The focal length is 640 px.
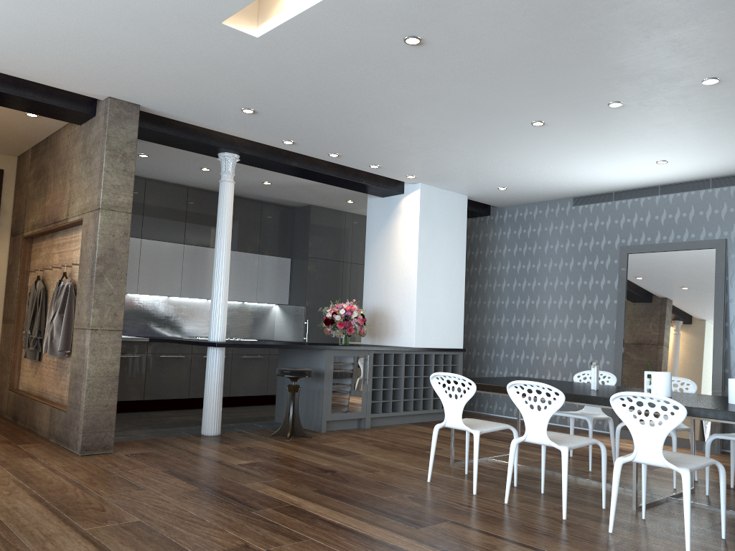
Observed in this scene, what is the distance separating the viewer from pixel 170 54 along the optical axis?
4.50 m

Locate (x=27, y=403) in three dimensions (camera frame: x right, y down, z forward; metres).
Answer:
(-3.39, 1.28, 6.34)

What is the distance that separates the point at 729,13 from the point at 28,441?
6.23 metres

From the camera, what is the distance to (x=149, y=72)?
4.85 m

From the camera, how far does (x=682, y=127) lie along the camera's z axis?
18.2ft

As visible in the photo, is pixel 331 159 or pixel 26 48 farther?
pixel 331 159

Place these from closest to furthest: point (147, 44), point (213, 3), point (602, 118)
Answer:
point (213, 3) < point (147, 44) < point (602, 118)

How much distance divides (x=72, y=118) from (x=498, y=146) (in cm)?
400

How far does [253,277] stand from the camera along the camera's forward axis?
9421mm

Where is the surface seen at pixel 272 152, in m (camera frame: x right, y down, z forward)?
(-1.02, -1.32, 6.85)

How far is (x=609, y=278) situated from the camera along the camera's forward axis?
7937mm

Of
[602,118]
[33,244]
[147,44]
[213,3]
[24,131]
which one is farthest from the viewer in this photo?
[33,244]

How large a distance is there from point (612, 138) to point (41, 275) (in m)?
5.93

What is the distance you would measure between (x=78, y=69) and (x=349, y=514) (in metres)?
3.80

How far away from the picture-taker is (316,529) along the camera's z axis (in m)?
3.52

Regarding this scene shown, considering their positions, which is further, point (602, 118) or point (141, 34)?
point (602, 118)

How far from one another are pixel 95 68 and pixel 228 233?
7.24 feet

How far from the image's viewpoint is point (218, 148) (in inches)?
254

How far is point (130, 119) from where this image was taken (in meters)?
5.52

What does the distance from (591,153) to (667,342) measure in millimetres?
2432

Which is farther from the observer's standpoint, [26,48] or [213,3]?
[26,48]

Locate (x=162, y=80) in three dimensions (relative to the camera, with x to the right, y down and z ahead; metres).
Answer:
(-1.61, -1.53, 5.00)

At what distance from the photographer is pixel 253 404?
8883 millimetres
